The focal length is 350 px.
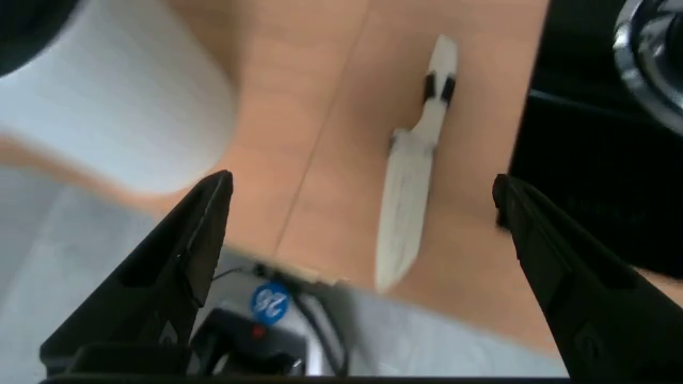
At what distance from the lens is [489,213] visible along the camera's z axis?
336 mm

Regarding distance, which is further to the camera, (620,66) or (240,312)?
(240,312)

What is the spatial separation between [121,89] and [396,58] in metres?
0.280

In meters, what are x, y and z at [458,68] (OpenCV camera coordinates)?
(0.131, -0.139, 0.385)

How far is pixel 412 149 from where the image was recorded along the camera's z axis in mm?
349

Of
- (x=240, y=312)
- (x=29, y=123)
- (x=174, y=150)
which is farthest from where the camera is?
(x=240, y=312)

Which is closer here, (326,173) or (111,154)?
(111,154)

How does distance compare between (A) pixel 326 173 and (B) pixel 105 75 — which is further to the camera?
(A) pixel 326 173

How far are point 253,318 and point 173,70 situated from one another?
0.978 metres

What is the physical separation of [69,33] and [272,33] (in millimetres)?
258

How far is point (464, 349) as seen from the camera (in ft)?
3.344

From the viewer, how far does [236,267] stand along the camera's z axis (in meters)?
1.158

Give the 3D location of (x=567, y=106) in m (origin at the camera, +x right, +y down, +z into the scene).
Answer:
(0.235, -0.091, 0.358)

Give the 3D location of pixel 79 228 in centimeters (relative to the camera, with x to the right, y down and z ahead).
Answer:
(-96.3, 12.9, 128.5)

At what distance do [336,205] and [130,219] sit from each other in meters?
1.174

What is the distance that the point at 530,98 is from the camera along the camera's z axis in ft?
1.193

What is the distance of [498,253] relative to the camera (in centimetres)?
32.5

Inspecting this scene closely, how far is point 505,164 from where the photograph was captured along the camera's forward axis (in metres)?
0.349

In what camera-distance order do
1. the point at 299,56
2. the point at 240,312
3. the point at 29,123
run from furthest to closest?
1. the point at 240,312
2. the point at 299,56
3. the point at 29,123

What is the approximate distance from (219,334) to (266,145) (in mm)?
934

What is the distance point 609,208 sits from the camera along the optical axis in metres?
0.327

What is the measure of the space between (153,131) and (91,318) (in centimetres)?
24.2

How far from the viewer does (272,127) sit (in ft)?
1.260
